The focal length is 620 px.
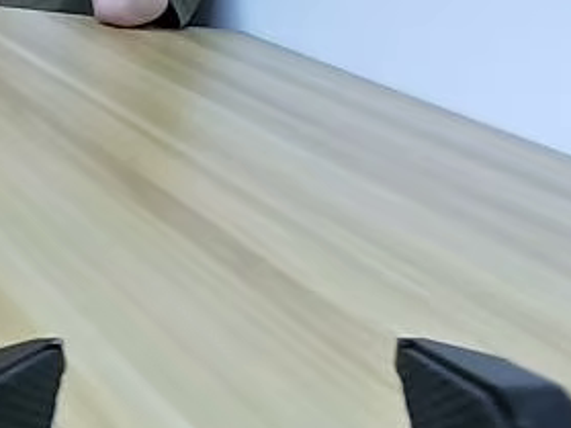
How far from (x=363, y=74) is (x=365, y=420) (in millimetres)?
702

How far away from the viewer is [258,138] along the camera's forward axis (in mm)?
571

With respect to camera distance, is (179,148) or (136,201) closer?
(136,201)

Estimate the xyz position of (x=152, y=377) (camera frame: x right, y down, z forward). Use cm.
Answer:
(-5.4, 6.7, 24.5)

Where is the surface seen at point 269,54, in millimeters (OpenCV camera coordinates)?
(-25, -223, 921)

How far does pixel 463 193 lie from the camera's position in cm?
54.6

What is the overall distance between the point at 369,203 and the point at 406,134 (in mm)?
220

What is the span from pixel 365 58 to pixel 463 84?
0.153 m

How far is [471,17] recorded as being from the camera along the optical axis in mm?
775

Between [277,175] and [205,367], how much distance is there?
0.257m

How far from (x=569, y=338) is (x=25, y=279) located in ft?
0.962

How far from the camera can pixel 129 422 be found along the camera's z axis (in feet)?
0.716

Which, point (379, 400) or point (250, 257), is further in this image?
point (250, 257)

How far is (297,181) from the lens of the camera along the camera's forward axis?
49.3 centimetres

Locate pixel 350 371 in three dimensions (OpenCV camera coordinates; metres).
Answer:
(0.030, 0.072, 0.280)

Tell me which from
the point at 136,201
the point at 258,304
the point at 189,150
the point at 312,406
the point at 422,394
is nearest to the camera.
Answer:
the point at 422,394

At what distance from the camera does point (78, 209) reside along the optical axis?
0.368 m

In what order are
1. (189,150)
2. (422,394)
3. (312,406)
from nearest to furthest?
1. (422,394)
2. (312,406)
3. (189,150)

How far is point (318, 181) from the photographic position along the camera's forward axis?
50.3cm

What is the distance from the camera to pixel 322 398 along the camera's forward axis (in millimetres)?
258

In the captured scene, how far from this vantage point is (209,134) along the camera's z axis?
55.5cm

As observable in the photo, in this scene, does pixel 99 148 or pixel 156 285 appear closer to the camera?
pixel 156 285

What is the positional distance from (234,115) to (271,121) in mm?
36
